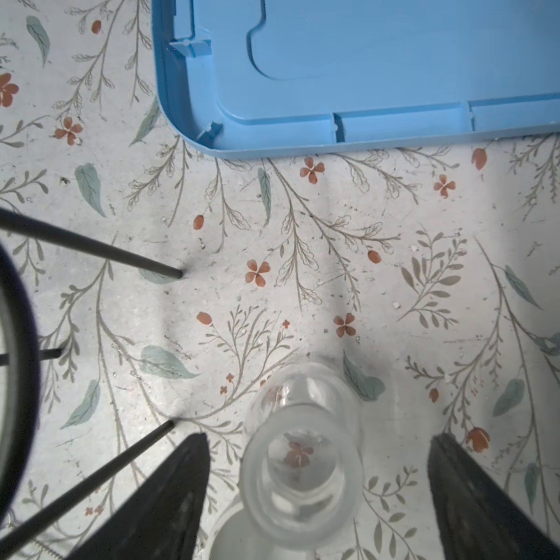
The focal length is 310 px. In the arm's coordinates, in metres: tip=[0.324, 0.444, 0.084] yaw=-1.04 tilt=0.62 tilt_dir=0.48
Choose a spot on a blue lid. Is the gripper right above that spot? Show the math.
Blue lid: at (285, 76)
Spot straight below the gripper: (312, 397)
Error right in the picture ≈ -0.015 m
Error up in the picture ≈ 0.166 m
Picture right, in the arm's axes = (cos(yaw), sin(yaw)) = (cos(-1.04), sin(-1.04)) = (0.506, -0.862)
Picture up, in the arm's axes = (-sin(yaw), cos(yaw)) = (0.862, 0.506)
Move = error right × picture right + error up × picture up = -0.015 × (0.506, -0.862) + 0.166 × (0.862, 0.506) = (0.136, 0.097) m
Target = tip + move = (0.324, 0.444) + (0.136, 0.097) = (0.460, 0.541) m
Length of the move = √(0.136² + 0.097²) = 0.167 m
Lined up (within 0.02 m)? 0.167 ≥ 0.02, so no
